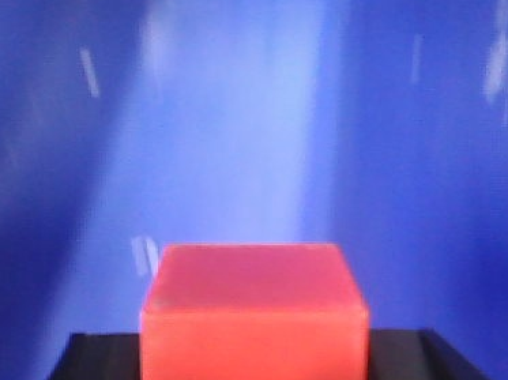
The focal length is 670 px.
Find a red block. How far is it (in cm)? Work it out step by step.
Location: (255, 330)
Edge pixels: (142, 375), (365, 375)
Apparent size = 365 − 142 = 223 px
Real size ≈ 3.3 cm
Depth = focal length × real size / apparent size = 670 × 3.3 / 223 = 9.9 cm
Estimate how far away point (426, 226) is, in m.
0.354
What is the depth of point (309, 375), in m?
0.101
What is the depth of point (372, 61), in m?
0.426
